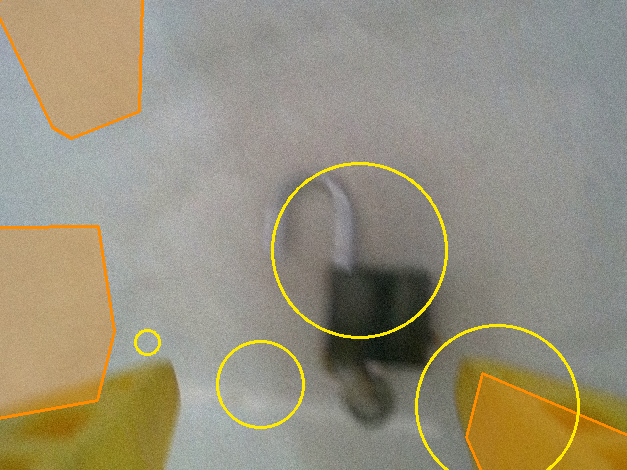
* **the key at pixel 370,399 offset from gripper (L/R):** 1.9 cm to the right
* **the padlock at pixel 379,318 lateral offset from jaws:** 2.0 cm to the right
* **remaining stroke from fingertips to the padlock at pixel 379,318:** 2.5 cm
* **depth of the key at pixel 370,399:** 12.6 cm
